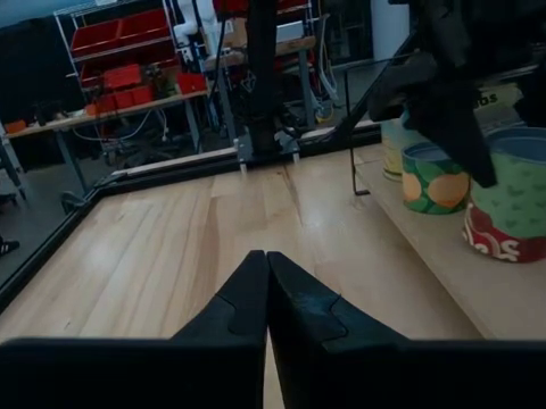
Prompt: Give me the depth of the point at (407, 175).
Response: around 391 millimeters

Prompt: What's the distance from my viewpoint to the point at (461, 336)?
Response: around 285 millimeters

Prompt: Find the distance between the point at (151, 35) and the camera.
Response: around 3409 millimeters

